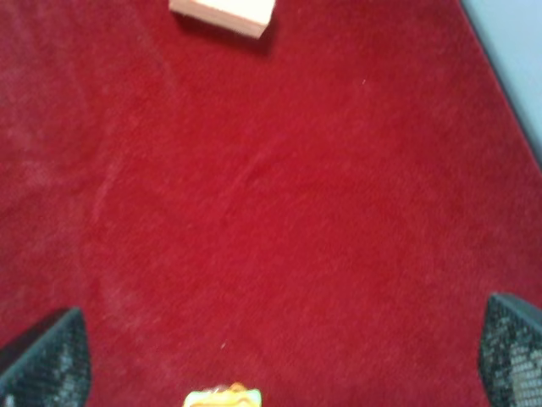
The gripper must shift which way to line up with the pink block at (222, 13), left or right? left
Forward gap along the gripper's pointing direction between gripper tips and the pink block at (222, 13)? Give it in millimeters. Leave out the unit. 265
